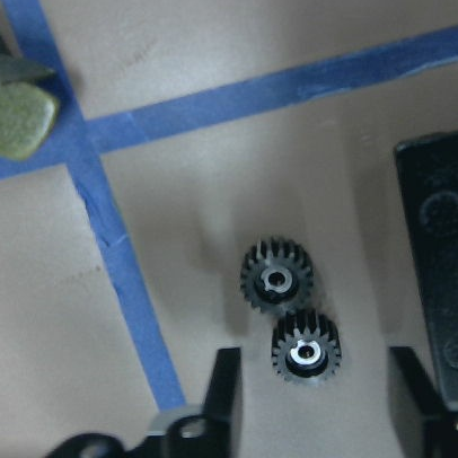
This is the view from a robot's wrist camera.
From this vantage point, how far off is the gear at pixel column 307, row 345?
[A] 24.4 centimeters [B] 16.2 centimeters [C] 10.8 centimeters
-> B
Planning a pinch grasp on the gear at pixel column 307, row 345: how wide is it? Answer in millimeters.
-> 21 millimeters
